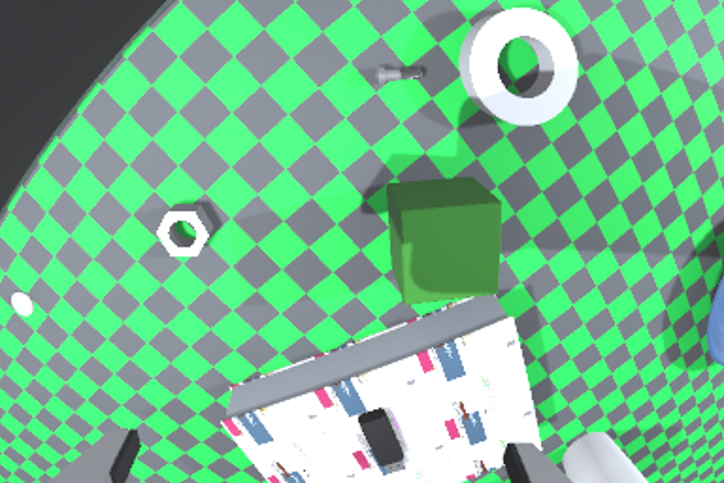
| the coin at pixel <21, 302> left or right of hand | Left |
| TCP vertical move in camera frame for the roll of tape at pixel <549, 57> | Up |
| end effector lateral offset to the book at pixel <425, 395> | 5.7 centimetres to the right |
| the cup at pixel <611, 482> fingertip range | 28.9 centimetres |
